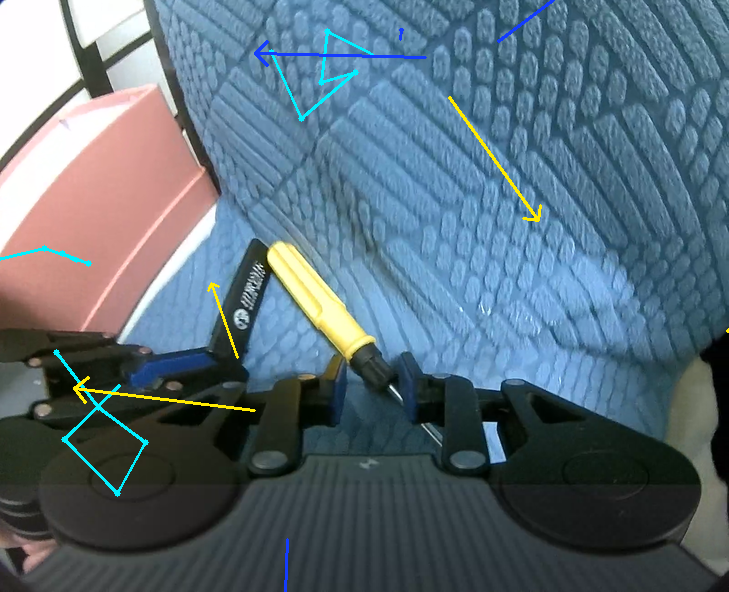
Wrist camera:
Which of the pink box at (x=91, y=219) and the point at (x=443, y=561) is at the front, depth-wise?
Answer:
The closer one is the point at (x=443, y=561).
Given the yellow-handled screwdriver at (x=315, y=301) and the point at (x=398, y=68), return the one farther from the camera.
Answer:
The yellow-handled screwdriver at (x=315, y=301) lies farther out.
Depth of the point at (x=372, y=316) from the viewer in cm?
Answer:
The point at (x=372, y=316) sits about 21.3 centimetres away.
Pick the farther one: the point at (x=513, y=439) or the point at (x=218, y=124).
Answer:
My answer is the point at (x=218, y=124).
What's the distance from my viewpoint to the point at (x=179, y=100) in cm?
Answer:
Approximately 18.3 centimetres.
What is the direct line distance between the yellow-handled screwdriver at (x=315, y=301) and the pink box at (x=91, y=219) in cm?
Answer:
It's about 15.8 centimetres.
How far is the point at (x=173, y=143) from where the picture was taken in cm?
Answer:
Estimated at 20.2 centimetres.
